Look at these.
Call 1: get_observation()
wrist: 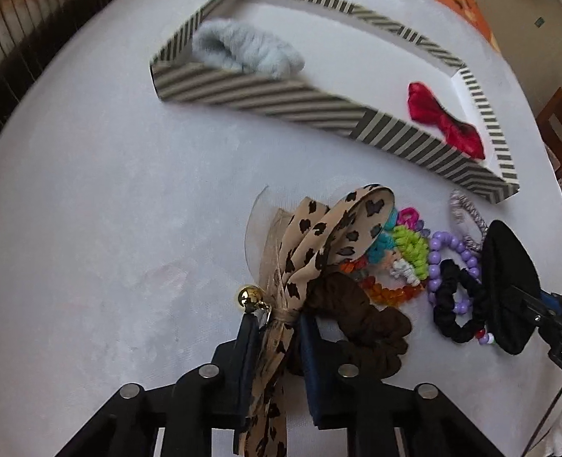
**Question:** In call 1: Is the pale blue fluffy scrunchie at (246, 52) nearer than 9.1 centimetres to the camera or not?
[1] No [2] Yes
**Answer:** [1]

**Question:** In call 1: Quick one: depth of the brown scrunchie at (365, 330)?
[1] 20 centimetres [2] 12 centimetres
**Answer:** [2]

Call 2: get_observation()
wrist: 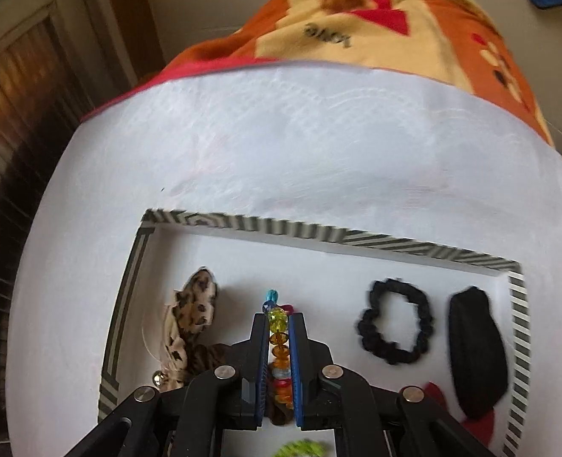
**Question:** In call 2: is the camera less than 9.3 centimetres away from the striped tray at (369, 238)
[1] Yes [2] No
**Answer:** [2]

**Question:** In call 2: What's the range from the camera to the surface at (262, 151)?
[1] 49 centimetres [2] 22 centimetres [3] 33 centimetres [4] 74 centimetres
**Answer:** [2]

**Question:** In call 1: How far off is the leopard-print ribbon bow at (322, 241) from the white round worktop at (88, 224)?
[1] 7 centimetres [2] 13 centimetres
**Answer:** [2]

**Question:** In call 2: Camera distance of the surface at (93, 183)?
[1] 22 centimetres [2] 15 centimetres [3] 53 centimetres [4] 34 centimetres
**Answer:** [1]

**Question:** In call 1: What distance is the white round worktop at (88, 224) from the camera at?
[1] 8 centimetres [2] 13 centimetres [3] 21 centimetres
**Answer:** [2]

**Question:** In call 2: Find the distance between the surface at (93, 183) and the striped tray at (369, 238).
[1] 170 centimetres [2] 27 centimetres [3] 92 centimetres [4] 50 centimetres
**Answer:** [2]

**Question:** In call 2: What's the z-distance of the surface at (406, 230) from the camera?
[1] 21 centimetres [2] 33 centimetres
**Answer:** [1]

